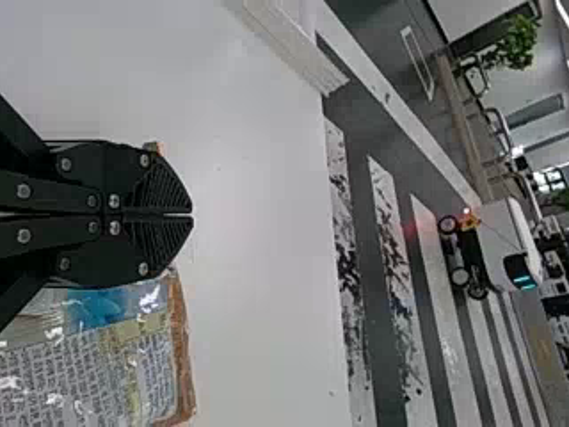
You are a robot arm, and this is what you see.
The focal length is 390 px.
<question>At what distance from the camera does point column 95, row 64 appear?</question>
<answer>~307mm</answer>
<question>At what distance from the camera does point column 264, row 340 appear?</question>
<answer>~341mm</answer>
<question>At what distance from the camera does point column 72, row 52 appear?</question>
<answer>~296mm</answer>
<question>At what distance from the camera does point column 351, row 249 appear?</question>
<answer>~2123mm</answer>
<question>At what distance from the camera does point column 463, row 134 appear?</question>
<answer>~6703mm</answer>
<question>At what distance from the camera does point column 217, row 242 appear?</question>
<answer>~341mm</answer>
